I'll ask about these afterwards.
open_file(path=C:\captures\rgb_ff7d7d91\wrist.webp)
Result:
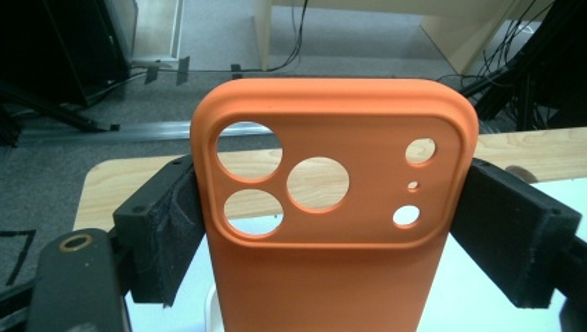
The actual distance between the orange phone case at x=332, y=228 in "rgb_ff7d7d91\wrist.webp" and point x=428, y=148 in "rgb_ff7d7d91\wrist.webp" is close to 38.7 centimeters.
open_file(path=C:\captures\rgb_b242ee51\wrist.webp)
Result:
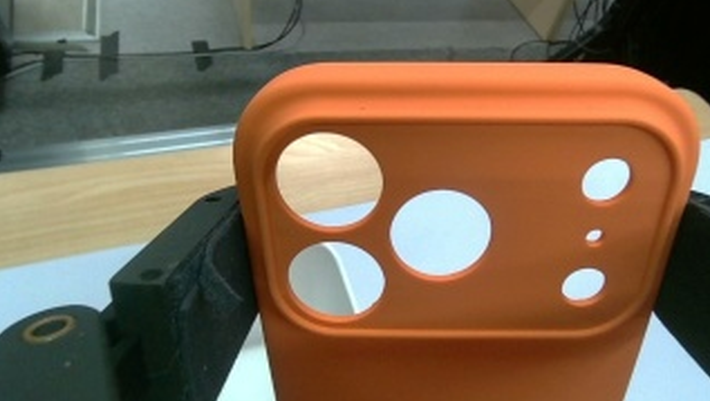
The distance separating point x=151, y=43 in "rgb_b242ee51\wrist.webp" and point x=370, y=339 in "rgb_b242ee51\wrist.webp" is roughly 171.0 centimeters.
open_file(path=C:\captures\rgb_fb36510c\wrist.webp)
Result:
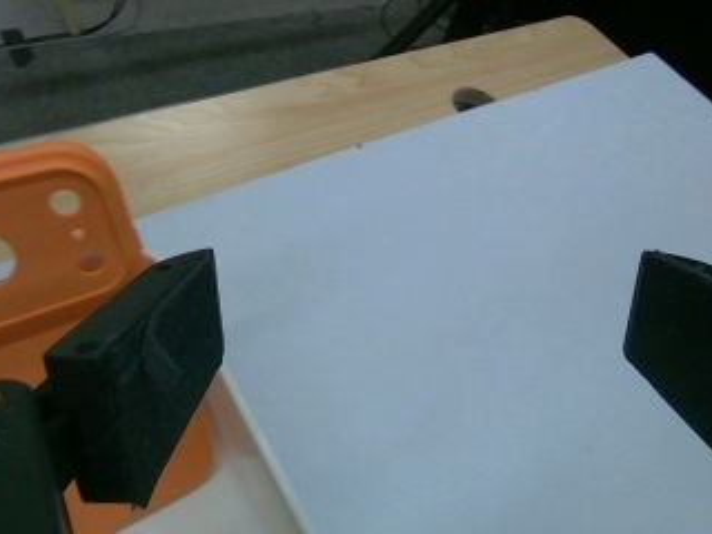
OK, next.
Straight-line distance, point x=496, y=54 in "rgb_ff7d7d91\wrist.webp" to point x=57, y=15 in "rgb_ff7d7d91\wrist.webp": 210.9 centimeters.
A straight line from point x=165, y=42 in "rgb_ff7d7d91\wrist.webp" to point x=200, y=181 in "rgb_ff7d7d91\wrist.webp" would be 177.5 centimeters long.
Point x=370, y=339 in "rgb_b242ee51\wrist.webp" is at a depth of 9.0 centimeters.
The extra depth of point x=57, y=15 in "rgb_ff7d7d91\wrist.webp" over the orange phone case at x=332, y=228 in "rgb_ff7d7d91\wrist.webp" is 94.8 centimeters.
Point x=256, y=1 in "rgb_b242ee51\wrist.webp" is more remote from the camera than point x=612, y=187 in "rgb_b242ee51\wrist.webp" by 132.0 centimeters.
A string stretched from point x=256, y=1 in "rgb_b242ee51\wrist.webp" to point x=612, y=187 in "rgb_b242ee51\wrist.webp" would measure 160.8 centimeters.
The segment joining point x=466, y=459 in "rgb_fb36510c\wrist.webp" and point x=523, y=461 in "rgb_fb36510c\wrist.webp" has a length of 3.4 centimeters.
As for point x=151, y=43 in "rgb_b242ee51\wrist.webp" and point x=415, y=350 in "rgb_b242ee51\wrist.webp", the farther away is point x=151, y=43 in "rgb_b242ee51\wrist.webp".
